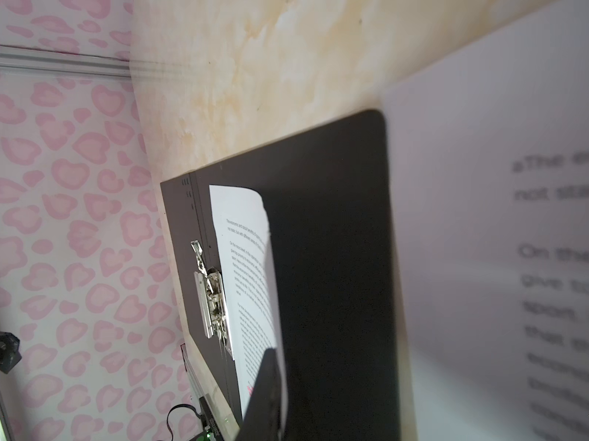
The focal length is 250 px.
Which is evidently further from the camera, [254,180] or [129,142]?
[129,142]

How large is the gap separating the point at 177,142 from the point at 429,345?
33.4 cm

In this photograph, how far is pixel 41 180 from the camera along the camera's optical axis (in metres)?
0.527

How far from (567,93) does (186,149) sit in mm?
301

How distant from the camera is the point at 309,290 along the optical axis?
0.446ft

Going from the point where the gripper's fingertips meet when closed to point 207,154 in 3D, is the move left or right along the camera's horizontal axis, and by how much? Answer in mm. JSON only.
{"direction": "left", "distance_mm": 75}

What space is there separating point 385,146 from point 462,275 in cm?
4.4

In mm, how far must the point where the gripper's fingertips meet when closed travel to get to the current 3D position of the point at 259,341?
120

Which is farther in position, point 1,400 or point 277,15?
point 1,400

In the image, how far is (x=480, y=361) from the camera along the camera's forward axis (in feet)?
0.249

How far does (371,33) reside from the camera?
8.3 cm

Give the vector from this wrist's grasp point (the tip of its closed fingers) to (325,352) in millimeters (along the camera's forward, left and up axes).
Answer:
(41, -24, -16)

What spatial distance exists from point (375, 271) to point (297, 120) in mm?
73

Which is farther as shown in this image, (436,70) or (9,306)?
(9,306)

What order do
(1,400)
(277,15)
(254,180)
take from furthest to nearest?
(1,400) > (254,180) > (277,15)

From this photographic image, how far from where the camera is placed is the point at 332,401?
138 mm

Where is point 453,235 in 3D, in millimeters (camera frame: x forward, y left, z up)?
(75, -46, -4)

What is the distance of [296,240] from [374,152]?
6.4 centimetres

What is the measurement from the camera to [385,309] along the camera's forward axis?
0.099 m

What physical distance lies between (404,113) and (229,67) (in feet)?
0.439

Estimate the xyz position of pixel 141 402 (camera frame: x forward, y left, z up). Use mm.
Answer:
(666, 432, -483)

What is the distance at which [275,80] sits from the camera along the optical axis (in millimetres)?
128

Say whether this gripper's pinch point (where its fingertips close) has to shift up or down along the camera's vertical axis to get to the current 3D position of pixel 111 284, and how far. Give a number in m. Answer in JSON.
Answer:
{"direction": "down", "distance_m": 0.106}

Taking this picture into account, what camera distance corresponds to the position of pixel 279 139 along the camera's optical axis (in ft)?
0.441

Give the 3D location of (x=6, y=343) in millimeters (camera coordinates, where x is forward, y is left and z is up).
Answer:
(263, 337, -134)

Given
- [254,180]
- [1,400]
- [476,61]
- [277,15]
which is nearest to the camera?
[476,61]

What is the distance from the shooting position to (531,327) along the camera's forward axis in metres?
0.065
